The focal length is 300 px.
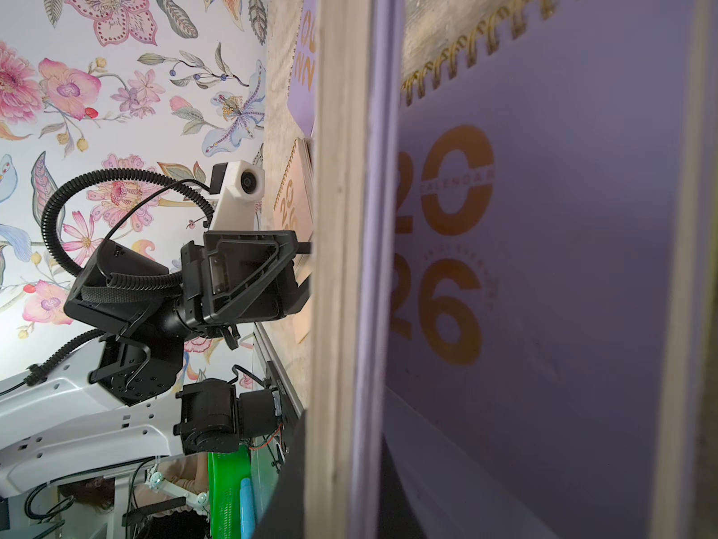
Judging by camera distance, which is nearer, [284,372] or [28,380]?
[28,380]

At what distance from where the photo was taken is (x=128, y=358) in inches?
10.43

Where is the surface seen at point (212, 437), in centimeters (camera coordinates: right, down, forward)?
(-20.0, 21.1, 39.4)

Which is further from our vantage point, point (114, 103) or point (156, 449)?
point (114, 103)

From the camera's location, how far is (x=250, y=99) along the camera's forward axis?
2.191 feet

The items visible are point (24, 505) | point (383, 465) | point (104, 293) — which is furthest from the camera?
point (24, 505)

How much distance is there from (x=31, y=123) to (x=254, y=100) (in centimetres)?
42.9

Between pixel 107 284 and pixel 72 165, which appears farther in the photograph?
pixel 72 165

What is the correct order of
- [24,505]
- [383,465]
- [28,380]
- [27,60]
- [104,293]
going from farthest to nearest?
[27,60], [24,505], [28,380], [104,293], [383,465]

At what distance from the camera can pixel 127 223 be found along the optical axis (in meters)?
0.594

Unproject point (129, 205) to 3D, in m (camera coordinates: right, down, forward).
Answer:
(-0.494, -0.127, 0.591)

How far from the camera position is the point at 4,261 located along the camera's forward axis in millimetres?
508

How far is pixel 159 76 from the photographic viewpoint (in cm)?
57.8

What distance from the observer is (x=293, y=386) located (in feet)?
1.460

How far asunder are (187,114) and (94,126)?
7.06 inches

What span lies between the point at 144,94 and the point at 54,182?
0.794 ft

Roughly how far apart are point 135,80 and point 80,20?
12.3 cm

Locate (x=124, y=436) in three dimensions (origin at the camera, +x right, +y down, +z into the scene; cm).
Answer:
(-29.0, 19.3, 34.8)

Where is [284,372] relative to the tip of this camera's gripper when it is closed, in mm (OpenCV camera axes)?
(-118, 111, 401)

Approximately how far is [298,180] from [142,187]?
1.500ft

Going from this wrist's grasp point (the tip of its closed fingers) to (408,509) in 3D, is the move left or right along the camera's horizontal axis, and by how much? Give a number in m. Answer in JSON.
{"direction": "right", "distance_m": 0.019}

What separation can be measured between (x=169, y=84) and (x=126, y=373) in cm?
59.3

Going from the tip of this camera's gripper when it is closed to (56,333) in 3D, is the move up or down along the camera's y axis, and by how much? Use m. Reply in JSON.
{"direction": "down", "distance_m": 0.077}

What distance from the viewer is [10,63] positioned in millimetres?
467

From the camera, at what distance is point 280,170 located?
0.505m

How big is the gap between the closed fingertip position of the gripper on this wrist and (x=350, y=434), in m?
0.051

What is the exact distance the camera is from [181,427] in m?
0.381
